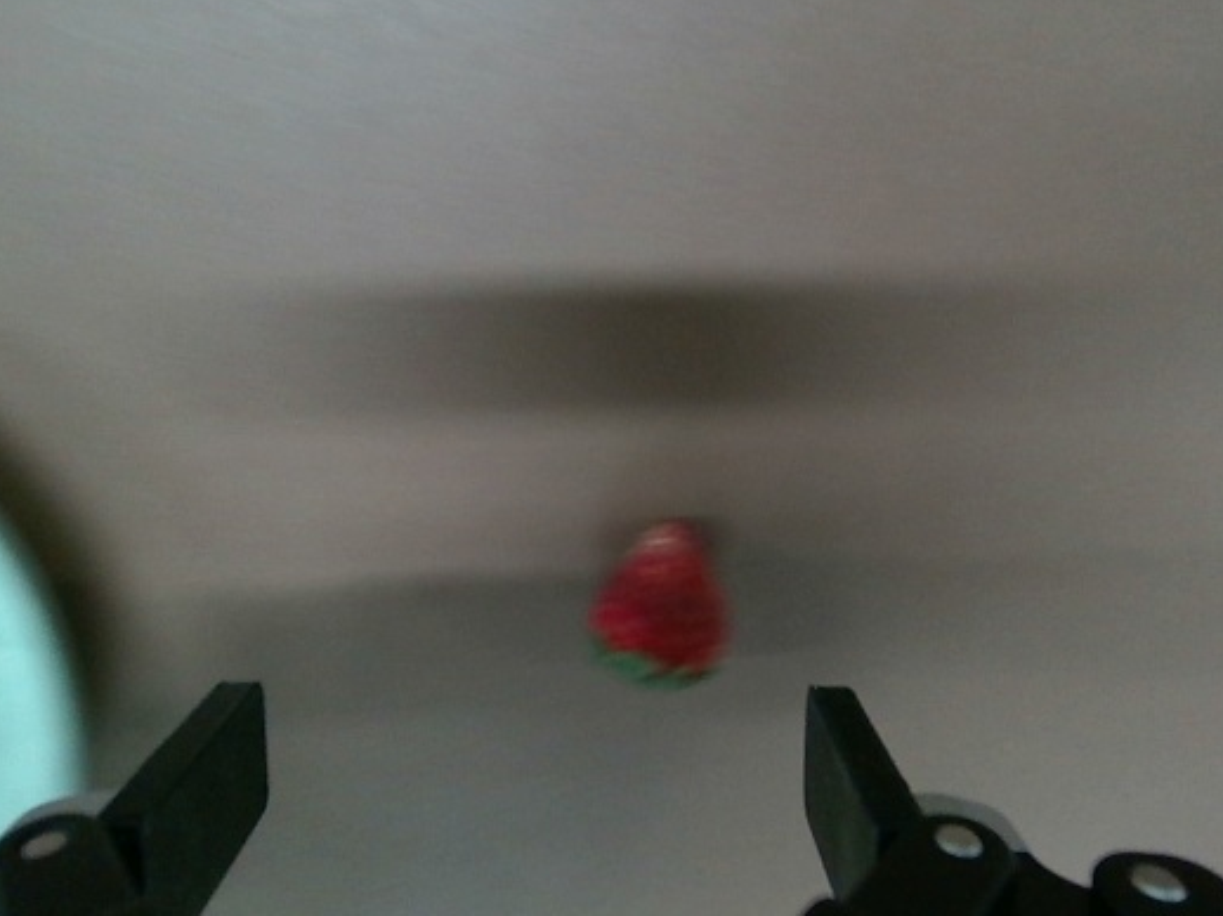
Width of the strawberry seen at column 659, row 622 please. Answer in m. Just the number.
0.03
